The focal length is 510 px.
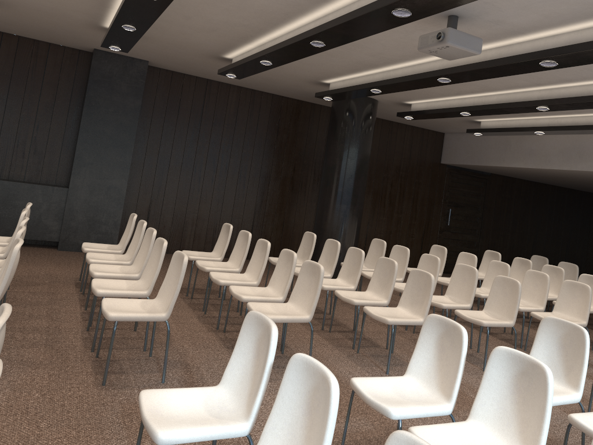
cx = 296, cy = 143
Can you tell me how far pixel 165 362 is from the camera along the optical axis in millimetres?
3694

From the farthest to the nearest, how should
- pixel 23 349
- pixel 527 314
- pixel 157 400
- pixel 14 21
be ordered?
pixel 527 314
pixel 14 21
pixel 23 349
pixel 157 400

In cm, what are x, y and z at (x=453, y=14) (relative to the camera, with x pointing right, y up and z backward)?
(131, 108, -424)

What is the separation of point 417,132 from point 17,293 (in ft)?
27.3

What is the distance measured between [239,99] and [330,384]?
781 centimetres

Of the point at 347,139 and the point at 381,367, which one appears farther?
the point at 347,139

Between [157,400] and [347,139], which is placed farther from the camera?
[347,139]

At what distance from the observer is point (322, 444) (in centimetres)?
180

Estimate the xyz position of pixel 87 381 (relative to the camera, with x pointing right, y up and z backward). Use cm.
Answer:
(-145, -165, -353)

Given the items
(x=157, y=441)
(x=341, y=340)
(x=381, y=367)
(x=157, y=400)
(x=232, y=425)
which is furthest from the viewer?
(x=341, y=340)

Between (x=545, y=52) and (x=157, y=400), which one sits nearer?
(x=157, y=400)

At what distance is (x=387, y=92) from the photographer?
6.72m

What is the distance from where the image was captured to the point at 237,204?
9371mm

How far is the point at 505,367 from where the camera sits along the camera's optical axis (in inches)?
105

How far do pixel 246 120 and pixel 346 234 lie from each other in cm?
283

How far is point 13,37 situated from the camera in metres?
7.78

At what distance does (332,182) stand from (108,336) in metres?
4.70

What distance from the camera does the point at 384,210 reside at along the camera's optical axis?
10.8 m

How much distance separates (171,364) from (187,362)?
142 millimetres

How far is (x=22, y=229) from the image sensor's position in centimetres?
399

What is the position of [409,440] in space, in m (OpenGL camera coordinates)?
(0.34, -0.89, -1.52)

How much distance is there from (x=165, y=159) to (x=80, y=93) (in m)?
1.75

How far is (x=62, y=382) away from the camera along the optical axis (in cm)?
346
